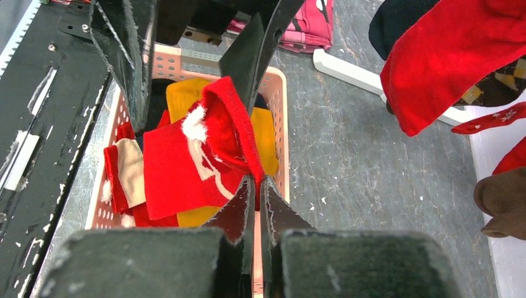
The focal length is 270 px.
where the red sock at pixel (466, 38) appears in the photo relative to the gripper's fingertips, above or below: Above.
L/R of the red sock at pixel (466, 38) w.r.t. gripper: Right.
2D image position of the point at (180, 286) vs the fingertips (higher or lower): Lower.
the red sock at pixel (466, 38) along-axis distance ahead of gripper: 10 cm.
